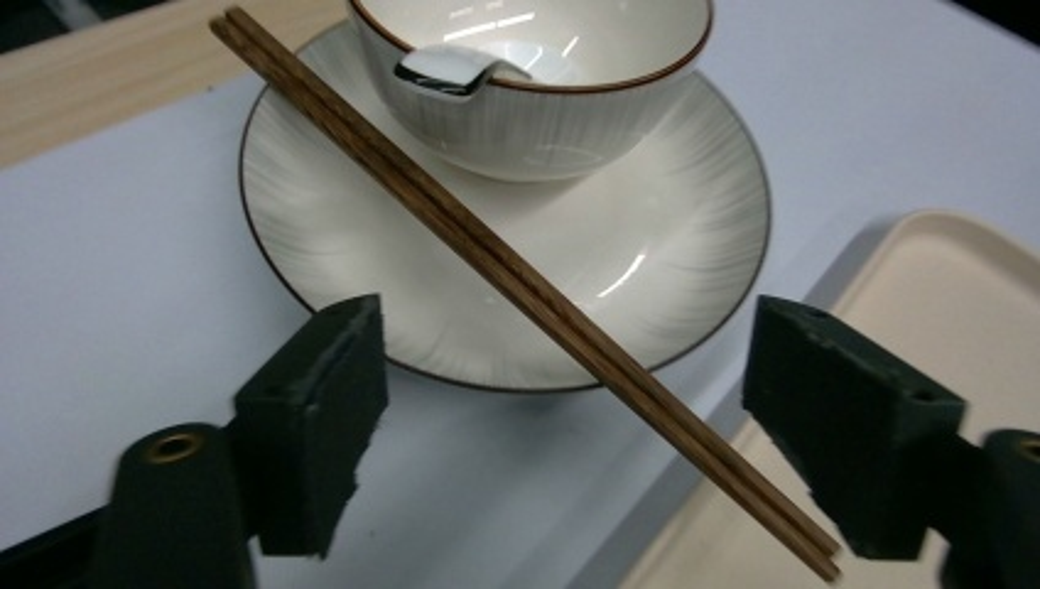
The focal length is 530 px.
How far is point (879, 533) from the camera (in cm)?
6.9
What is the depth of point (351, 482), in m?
0.080
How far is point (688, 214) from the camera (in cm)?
20.6
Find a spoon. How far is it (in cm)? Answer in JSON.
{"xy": [447, 67], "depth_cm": 11.2}
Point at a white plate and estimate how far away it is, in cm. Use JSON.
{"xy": [688, 231], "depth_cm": 20.1}
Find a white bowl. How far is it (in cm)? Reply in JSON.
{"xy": [553, 104], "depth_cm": 13.8}
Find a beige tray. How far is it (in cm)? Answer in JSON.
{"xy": [957, 268], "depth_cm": 22.4}
